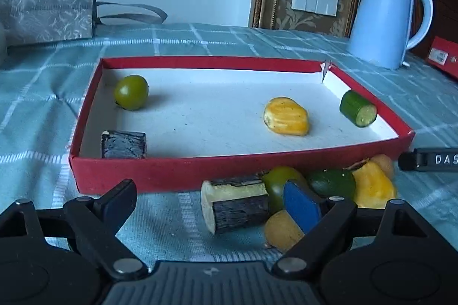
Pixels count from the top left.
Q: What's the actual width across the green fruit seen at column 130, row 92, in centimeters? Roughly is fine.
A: roughly 3 cm
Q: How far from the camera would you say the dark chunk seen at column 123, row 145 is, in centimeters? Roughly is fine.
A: I'd say 18 cm.
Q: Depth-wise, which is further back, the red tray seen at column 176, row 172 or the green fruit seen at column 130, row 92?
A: The more distant is the green fruit.
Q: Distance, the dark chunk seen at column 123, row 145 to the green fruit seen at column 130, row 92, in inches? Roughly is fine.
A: Looks like 4 in.
